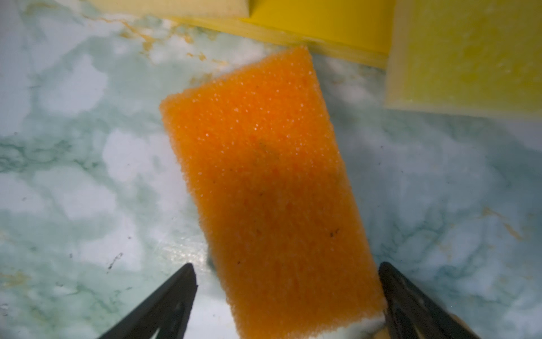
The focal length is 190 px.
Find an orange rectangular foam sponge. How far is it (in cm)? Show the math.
Position in the image: (249, 127)
Endpoints: (200, 225), (348, 178)
Apparent size = √((348 - 200)² + (225 - 178)²) = 155 px
Actual size ≈ 6.8 cm
Distance = focal length · actual size / apparent size = 190 · 6.8 / 155 = 8.3 cm
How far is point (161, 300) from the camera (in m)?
0.074
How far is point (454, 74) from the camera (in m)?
0.073
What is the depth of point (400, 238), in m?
0.106
